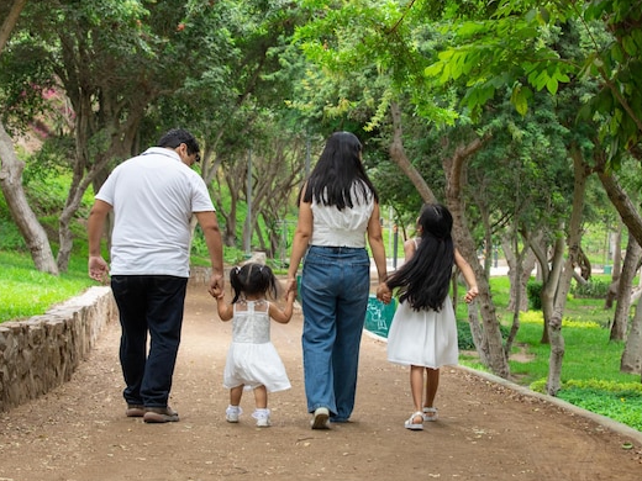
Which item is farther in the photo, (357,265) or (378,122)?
(378,122)

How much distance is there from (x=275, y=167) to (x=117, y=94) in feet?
57.8

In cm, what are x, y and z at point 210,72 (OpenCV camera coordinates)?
(-239, -365, 2239)

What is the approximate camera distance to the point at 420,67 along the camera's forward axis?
9.43 metres

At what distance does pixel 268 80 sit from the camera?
26.9m

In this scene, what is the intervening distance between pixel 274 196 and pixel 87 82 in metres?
25.0

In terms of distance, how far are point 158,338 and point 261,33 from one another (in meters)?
16.5

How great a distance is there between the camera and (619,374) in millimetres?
19771

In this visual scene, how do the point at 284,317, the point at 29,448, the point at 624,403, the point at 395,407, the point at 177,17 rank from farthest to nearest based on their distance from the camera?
the point at 177,17 → the point at 624,403 → the point at 395,407 → the point at 284,317 → the point at 29,448

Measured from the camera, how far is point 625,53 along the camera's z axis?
18.0 ft

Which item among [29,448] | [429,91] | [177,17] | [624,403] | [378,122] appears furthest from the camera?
[177,17]

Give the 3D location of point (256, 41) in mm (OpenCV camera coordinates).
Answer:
(-1645, -5064, 26261)

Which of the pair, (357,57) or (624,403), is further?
(624,403)

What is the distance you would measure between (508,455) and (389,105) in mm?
11044

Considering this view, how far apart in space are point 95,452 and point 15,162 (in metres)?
13.4

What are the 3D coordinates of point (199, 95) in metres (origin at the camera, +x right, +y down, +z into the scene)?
(-2.72, -3.25, 23.19)

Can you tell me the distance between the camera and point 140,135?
2852 cm

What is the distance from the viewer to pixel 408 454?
20.2 ft

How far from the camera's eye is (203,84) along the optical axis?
73.1 feet

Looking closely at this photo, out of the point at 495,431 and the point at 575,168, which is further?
the point at 575,168

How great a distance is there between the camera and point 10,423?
21.9 ft

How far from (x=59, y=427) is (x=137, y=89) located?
18.1 m

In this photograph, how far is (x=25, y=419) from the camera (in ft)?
22.6
